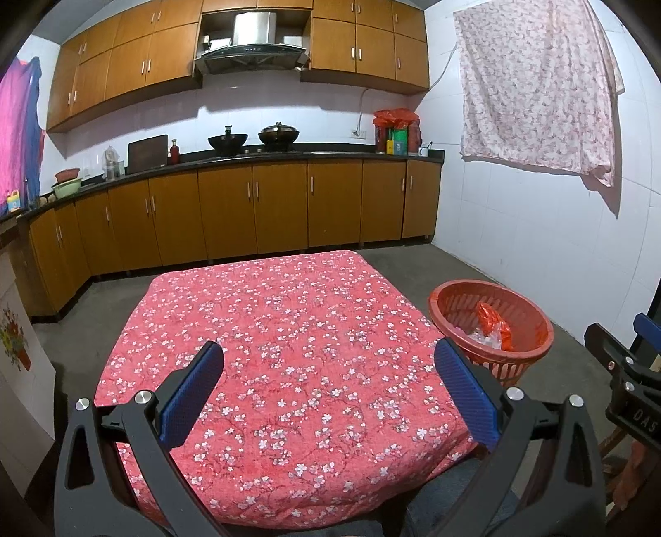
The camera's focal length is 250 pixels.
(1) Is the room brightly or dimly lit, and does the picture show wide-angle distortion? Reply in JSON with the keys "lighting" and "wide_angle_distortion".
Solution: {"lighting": "bright", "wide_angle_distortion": true}
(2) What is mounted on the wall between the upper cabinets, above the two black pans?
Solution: A range hood
(3) How far from the red flowered cloth at <288, 343> is pixel <316, 370>?
Solution: 6.9 cm
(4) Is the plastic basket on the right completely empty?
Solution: No, it has bags in it.
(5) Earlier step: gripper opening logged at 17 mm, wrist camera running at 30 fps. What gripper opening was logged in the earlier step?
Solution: The gripper opening was logged at 17 mm.
